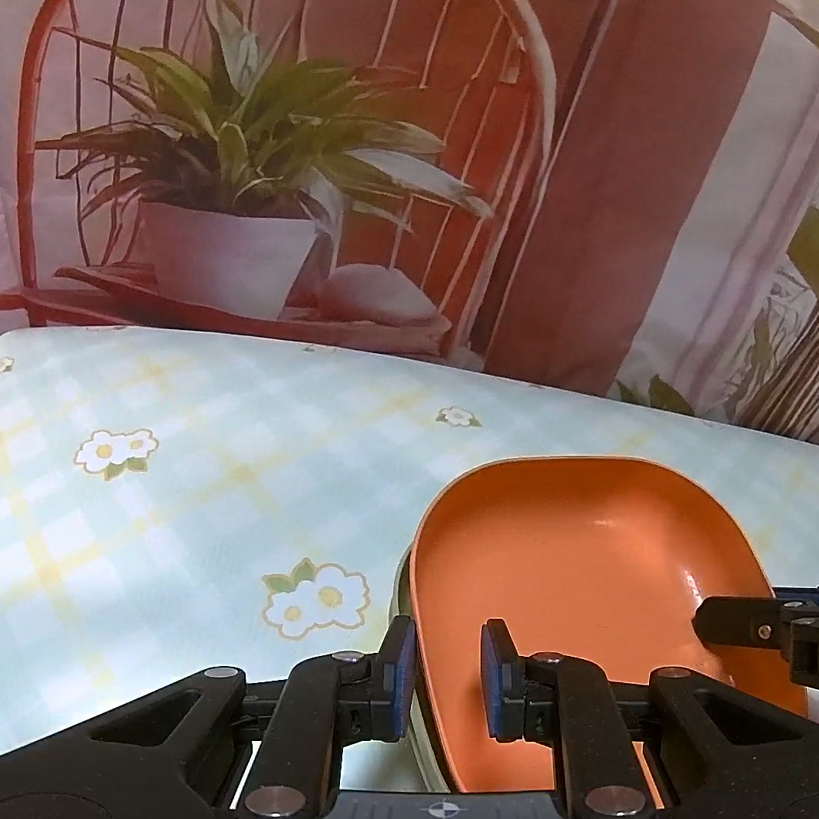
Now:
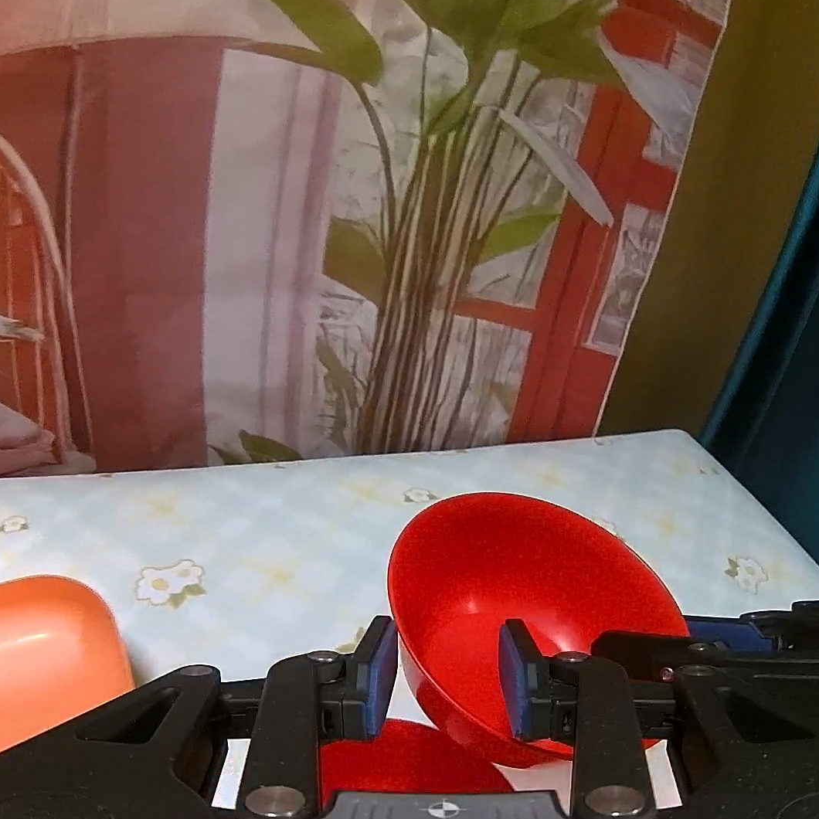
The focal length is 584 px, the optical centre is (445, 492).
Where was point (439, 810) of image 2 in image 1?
on the gripper
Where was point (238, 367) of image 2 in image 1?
[682, 315]
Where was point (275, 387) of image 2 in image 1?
[704, 345]
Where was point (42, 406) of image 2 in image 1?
[452, 289]
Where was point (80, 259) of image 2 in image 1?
[570, 151]
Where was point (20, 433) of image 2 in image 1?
[410, 311]
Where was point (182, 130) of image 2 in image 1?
[715, 67]
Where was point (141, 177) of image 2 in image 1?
[663, 95]
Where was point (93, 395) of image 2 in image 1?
[522, 296]
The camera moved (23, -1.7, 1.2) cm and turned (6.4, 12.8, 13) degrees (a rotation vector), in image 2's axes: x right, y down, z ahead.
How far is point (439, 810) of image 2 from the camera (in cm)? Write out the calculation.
In image 1: it moves with the camera, so can't triangulate
Estimated depth ≈ 6.0 cm
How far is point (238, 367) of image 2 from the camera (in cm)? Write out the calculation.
In image 1: (682, 315)
Lens distortion: too large to triangulate
Estimated depth ≈ 45.2 cm
